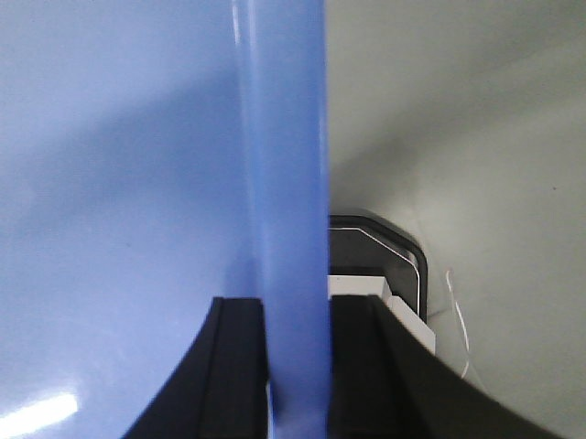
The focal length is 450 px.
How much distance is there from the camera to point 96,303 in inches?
5.98

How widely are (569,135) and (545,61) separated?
169 millimetres

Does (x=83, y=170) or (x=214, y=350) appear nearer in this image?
(x=214, y=350)

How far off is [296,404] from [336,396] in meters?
0.016

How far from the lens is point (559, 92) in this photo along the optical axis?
917 mm

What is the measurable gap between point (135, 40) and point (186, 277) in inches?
2.88

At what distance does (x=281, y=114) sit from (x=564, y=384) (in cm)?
123.1

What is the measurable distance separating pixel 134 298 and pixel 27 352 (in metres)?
0.048

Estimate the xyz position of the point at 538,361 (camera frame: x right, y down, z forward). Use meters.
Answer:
(0.520, 0.330, 0.959)

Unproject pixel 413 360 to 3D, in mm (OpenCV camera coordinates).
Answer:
(23, 29, 85)

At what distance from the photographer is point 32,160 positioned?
140mm

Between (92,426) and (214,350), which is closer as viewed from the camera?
(214,350)

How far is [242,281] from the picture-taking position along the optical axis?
155 mm

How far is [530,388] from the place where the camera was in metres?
0.931

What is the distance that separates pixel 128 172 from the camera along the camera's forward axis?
137mm

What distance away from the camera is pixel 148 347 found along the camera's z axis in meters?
0.155

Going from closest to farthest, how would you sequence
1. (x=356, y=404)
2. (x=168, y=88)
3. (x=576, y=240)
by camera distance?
(x=356, y=404) → (x=168, y=88) → (x=576, y=240)

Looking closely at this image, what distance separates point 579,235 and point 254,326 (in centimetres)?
99.8

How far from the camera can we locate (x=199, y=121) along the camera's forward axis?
13.3 cm

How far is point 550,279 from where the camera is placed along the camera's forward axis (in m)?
0.929

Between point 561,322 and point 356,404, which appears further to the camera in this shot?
point 561,322

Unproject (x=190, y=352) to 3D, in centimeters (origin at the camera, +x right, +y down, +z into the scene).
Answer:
(-2.0, 2.9, 9.0)

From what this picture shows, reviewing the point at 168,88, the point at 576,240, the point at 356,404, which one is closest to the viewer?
the point at 356,404
